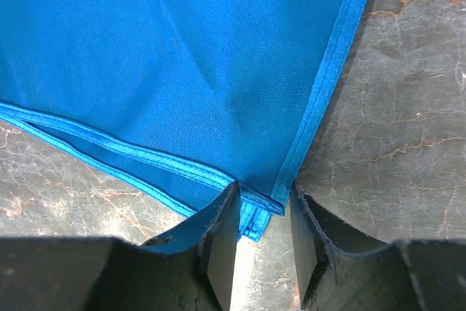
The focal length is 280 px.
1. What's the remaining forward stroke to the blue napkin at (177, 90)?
1.7 inches.
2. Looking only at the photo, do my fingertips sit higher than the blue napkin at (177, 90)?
No.
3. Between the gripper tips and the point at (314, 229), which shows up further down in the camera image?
The point at (314, 229).
